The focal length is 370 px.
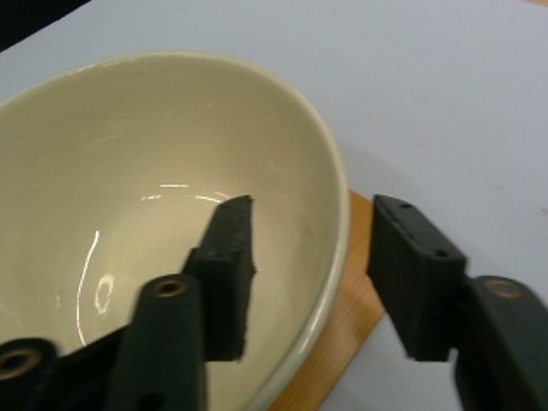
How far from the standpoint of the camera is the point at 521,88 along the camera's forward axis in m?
0.200

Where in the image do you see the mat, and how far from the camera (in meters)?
(338, 343), 0.131 meters

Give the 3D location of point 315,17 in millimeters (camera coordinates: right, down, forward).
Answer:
(29, -130, 256)

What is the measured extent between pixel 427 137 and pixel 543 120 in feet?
0.198

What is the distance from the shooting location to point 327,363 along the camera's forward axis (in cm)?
12.8

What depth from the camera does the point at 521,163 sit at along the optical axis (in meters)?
0.172

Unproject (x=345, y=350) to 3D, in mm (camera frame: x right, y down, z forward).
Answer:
(25, 51, 130)

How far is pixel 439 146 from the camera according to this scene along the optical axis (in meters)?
0.183

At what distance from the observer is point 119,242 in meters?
0.164

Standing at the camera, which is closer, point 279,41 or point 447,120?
point 447,120

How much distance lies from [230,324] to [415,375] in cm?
8.6

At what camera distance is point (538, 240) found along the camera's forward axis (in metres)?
0.150

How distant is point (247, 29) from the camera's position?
25.6cm

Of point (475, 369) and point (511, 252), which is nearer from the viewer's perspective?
point (475, 369)

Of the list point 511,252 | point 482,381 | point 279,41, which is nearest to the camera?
point 482,381

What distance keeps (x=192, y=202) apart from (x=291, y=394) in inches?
3.56

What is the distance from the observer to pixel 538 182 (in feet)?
0.543

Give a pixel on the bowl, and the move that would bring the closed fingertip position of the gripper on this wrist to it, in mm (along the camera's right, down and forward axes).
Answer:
[113, 232], offset (-82, 5, 54)

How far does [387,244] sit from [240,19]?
9.12 inches
